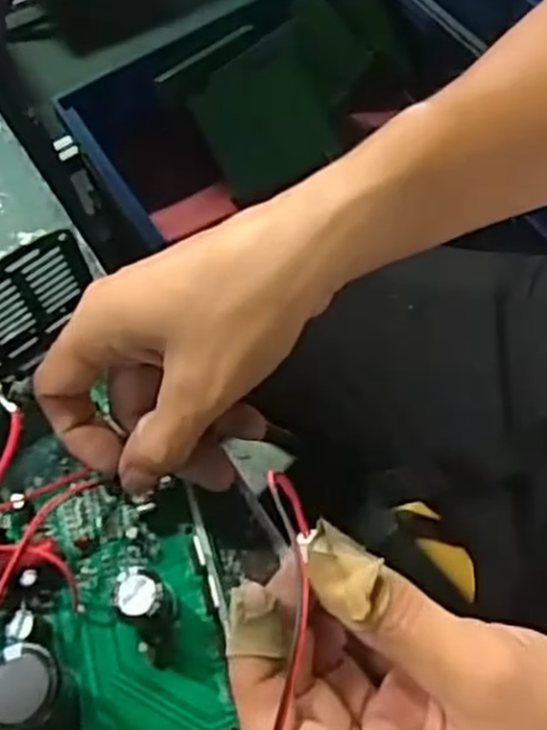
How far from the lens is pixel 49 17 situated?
1.322 meters

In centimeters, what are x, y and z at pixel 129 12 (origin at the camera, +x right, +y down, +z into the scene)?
(-28.2, -68.4, 136.9)

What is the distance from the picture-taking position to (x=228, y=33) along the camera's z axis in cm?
101.3

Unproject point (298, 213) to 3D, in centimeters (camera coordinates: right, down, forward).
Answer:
(0.9, -5.6, 26.8)

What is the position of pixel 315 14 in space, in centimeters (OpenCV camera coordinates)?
(6.1, -51.6, 103.4)

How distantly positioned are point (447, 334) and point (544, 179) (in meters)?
0.222

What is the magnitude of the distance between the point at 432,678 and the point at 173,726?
3.97 inches

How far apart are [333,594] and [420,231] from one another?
0.141 metres

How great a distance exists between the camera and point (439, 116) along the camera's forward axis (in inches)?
11.43

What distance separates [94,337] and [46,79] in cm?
120.5

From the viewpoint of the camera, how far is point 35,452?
0.330 m

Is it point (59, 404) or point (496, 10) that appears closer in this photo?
point (59, 404)

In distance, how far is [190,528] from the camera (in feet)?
1.040

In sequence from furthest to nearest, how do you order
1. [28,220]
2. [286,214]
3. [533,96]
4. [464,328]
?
[464,328], [28,220], [533,96], [286,214]

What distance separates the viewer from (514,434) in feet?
1.566

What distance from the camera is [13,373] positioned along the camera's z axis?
0.342m

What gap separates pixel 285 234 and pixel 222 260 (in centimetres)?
2.4

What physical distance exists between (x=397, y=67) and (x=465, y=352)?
0.680 metres

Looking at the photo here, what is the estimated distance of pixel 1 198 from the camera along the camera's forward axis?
0.376 metres

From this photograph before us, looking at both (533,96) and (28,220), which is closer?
(533,96)

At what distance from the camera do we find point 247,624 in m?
0.245

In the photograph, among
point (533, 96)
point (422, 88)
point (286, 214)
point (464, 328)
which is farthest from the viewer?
point (422, 88)

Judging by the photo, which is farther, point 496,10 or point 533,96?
point 496,10
